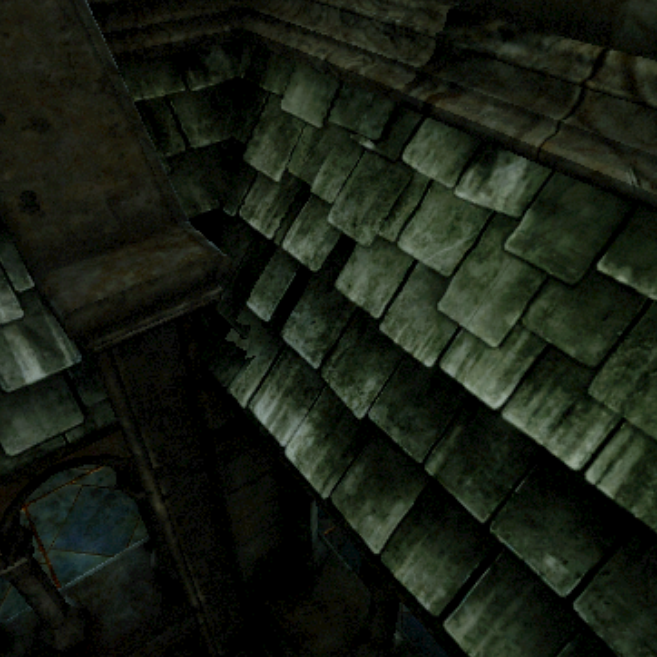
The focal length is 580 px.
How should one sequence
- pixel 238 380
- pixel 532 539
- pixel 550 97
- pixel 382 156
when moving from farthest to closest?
1. pixel 238 380
2. pixel 382 156
3. pixel 550 97
4. pixel 532 539

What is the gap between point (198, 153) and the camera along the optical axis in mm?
3439

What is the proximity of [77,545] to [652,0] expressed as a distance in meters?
6.41

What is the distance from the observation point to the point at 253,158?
11.1ft

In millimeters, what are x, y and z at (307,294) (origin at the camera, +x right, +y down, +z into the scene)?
(-105, -160, 2902)

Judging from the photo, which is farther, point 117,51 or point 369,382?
point 117,51

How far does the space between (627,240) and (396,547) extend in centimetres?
144

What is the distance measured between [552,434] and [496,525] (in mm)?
393

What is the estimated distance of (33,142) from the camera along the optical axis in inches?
95.4

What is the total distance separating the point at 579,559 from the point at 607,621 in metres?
0.20

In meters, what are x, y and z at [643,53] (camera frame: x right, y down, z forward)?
(1.16, -1.01, 2.21)

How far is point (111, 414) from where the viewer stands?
3026 mm

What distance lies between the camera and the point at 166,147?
10.9ft

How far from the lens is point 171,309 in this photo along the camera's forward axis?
2452 millimetres

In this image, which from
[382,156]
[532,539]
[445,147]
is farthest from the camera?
[382,156]

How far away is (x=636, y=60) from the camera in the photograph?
2.13 meters

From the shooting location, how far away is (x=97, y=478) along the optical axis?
21.7 ft

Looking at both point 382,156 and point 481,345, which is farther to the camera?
point 382,156

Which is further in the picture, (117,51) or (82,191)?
(117,51)

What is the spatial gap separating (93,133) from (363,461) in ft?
6.03

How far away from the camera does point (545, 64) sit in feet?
7.78

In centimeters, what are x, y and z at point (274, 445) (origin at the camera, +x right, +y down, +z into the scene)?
(-27, 59, 285)

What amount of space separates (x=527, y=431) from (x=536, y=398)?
12 centimetres
